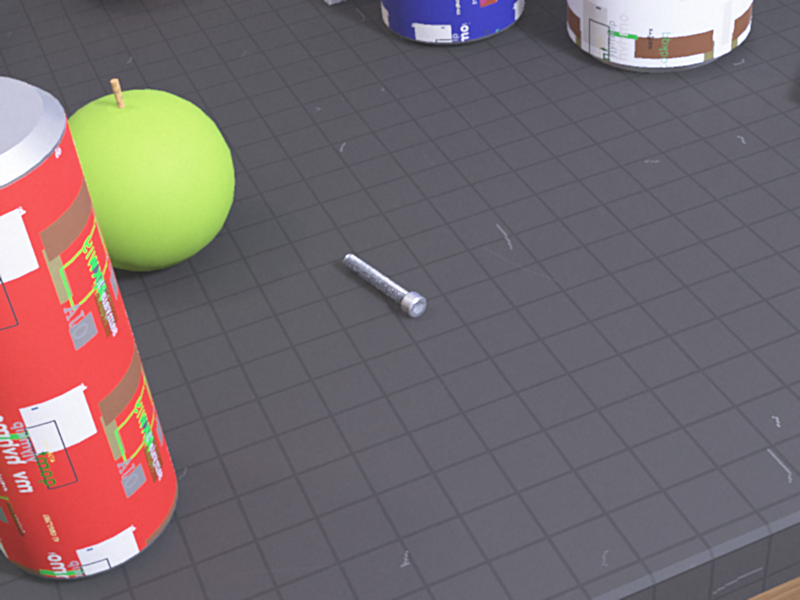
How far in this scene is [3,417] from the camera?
30.7 centimetres

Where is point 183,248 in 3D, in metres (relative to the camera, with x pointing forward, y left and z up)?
(0.437, 0.075, 0.018)

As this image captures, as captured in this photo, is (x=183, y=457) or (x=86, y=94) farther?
(x=86, y=94)

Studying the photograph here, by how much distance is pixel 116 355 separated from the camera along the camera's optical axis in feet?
1.05

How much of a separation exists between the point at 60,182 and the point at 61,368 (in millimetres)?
47

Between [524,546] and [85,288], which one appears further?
[524,546]

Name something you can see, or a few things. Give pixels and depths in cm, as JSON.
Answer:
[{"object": "bolt", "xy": [388, 287], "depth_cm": 43.0}]

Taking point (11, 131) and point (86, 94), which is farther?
point (86, 94)

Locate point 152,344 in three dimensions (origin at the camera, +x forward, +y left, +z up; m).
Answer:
(0.427, 0.084, -0.015)

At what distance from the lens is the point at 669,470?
0.36 metres

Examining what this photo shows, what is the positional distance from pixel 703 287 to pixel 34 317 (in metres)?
0.23

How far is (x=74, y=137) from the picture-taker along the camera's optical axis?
1.400 feet

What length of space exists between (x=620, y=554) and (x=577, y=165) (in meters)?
0.19

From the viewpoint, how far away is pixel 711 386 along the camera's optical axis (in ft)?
1.27

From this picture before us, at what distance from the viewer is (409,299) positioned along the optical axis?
42.1 centimetres

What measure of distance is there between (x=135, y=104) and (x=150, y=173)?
29mm

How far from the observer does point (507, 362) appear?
0.40m

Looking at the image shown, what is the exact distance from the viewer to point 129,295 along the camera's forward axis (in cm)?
44.9
